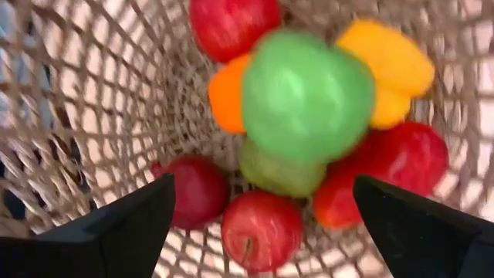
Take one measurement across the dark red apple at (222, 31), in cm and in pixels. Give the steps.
Real size ≈ 6.6 cm
Opposite edges: (193, 31), (268, 31)
Size in pixels = 268 - 193 = 75 px
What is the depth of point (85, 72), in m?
0.206
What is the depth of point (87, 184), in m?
0.203
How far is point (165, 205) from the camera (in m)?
0.093
